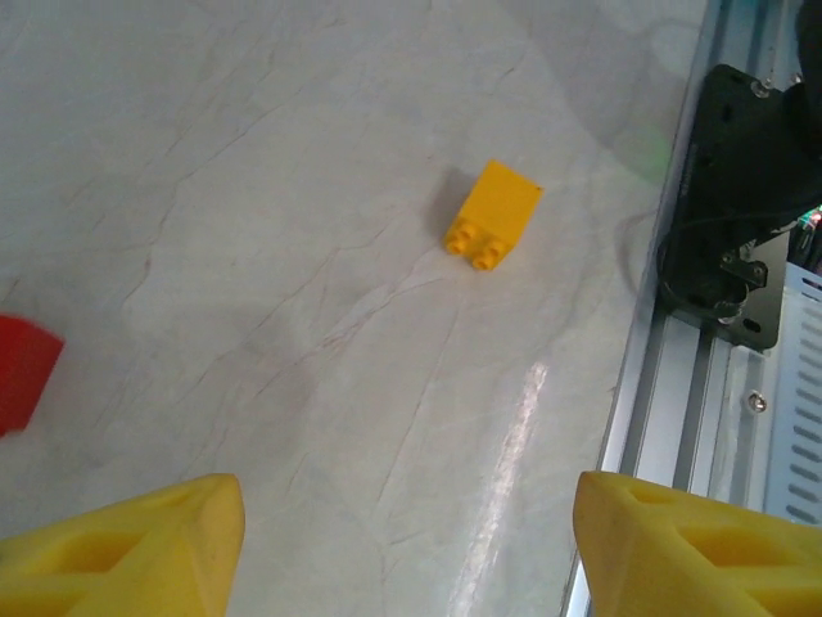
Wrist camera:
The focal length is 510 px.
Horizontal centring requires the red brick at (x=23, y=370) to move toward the right.
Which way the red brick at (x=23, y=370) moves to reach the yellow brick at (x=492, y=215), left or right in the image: right.
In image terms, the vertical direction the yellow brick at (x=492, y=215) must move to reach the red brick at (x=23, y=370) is down.
